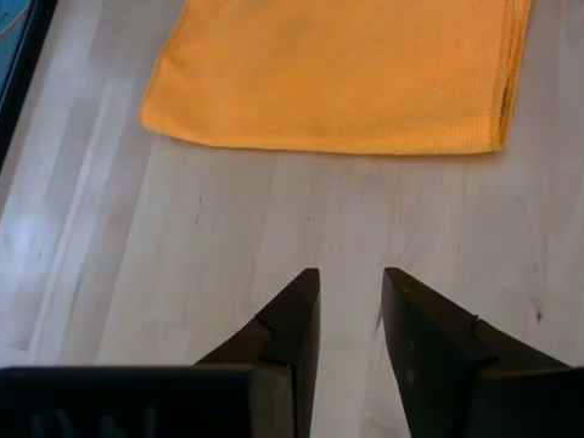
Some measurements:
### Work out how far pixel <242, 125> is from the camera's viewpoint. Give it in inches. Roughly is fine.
Maybe 13 in.

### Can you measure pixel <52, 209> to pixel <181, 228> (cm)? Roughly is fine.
I'd say 18 cm.

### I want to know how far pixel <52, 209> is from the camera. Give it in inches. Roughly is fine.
Depth: 16 in.

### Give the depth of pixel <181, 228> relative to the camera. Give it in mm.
336 mm from the camera.

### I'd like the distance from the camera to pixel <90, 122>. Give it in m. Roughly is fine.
Pixel <90, 122> sits about 0.43 m away.

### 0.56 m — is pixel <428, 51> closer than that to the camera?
yep

